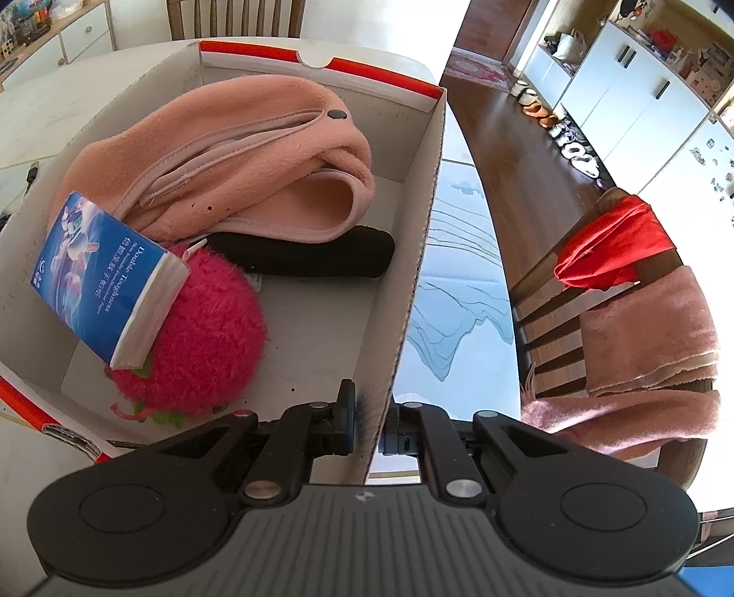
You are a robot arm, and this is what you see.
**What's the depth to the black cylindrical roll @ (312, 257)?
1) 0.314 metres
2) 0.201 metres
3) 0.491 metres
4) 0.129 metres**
2

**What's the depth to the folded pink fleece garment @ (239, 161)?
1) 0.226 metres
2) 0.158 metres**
2

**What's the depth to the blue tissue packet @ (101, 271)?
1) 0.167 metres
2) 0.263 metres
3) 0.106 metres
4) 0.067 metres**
3

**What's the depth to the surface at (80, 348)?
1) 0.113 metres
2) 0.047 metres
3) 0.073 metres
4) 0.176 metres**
4

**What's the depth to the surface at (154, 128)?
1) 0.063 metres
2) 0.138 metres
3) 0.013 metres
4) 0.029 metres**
2

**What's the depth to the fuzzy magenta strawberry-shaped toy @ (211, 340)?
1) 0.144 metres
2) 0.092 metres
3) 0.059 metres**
1

